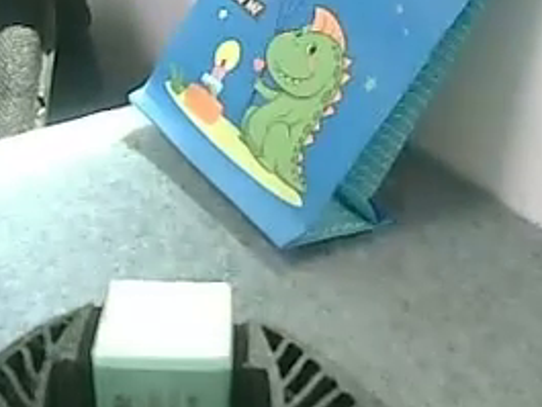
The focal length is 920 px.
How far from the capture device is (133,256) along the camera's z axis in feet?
1.73

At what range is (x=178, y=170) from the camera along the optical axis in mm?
596

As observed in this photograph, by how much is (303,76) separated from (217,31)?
8.0 cm

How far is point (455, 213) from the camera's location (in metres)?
0.57

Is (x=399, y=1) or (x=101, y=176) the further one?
(x=101, y=176)

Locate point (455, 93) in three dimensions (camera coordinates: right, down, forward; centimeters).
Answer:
(11.5, -7.0, 58.3)

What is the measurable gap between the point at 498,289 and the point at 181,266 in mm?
176

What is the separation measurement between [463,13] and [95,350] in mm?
402

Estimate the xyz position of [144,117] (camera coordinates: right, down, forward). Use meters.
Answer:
(-0.090, -0.061, 0.646)

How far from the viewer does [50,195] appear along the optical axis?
1.870 feet

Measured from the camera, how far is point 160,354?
0.12 m

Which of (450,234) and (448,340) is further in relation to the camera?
(450,234)

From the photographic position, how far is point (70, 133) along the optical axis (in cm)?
62.9

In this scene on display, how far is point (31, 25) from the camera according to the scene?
0.67m

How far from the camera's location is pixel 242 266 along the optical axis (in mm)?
524

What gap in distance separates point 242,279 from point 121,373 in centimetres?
39.9

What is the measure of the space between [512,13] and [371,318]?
7.57 inches

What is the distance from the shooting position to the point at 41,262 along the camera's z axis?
51.9cm

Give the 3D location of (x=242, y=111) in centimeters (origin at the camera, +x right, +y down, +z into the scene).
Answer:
(-1.7, -5.6, 55.9)

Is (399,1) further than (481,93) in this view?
No

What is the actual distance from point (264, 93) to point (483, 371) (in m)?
0.20
